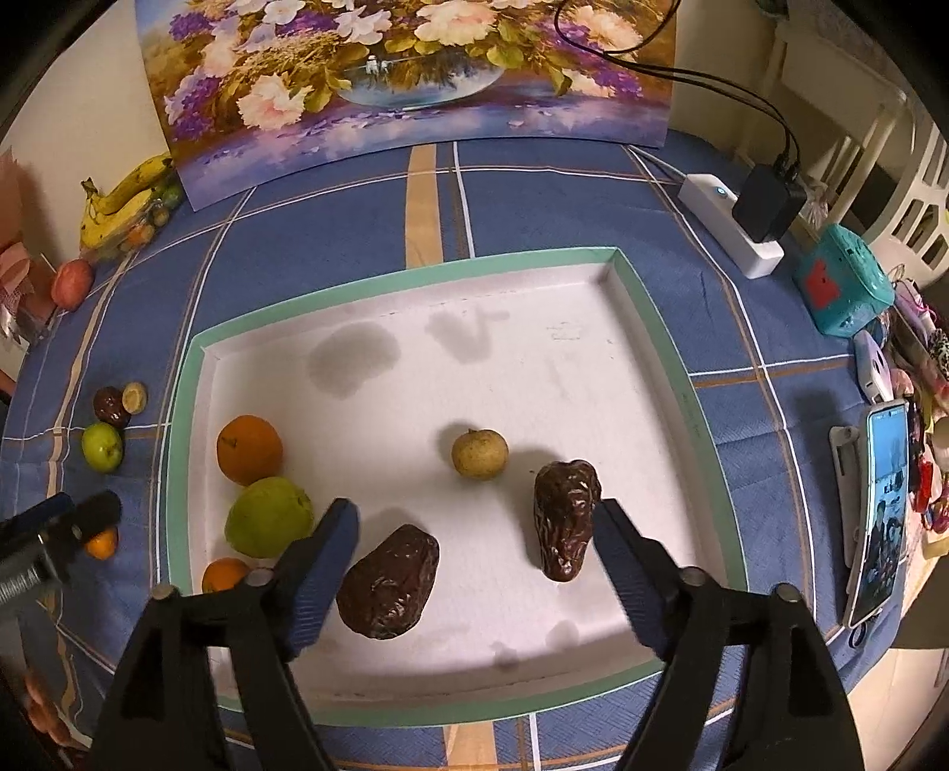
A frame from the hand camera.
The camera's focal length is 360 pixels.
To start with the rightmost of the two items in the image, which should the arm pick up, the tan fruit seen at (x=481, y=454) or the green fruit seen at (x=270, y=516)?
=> the tan fruit
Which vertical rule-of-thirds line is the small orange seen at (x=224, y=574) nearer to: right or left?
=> left
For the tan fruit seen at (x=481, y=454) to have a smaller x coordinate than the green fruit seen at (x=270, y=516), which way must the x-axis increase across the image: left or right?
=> left
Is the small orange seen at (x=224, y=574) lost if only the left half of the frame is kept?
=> no
